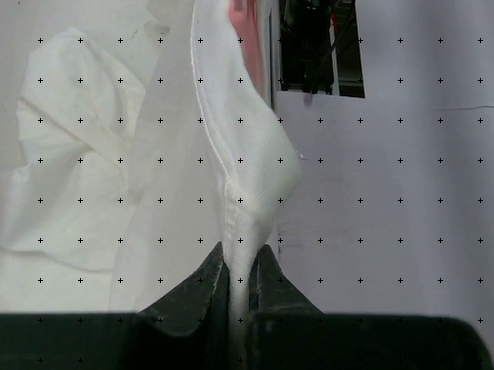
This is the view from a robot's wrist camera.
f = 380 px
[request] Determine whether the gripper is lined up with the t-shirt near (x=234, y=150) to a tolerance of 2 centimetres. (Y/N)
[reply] N
